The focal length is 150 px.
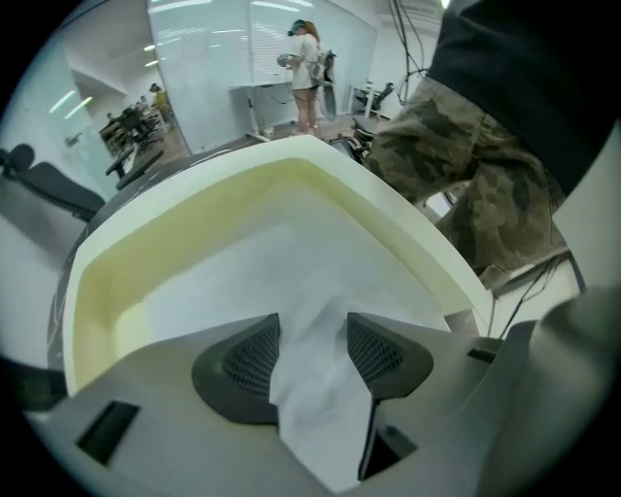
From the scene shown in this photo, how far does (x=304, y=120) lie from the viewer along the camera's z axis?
198.1 cm

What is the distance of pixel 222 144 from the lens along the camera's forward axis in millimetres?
1832

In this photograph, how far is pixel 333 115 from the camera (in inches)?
70.56

